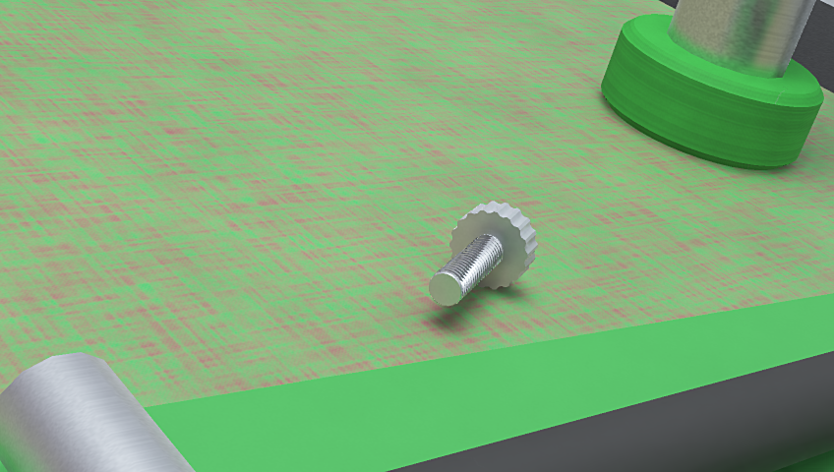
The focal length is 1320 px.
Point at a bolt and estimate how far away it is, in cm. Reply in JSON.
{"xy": [485, 253], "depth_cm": 36.8}
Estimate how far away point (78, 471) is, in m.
0.23
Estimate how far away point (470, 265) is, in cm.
35.8
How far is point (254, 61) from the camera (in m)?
0.49
